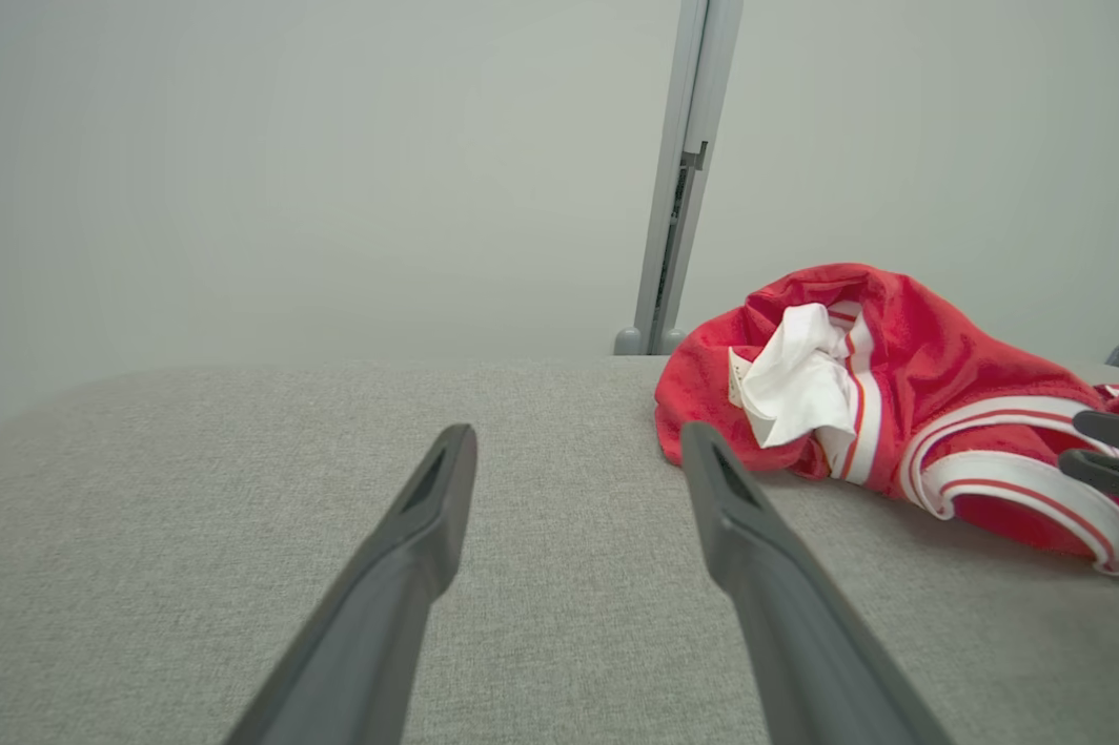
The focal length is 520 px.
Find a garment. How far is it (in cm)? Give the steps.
Location: (847, 371)
Endpoints: (912, 502), (961, 312)
Apparent span = √((961 - 912)² + (502 - 312)²) = 196 px
True span ≈ 10.4 cm
Depth = focal length · true span / apparent span = 520 · 10.4 / 196 = 27.6 cm
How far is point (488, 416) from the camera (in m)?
0.339
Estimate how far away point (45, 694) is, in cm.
17.4
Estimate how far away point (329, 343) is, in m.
0.727
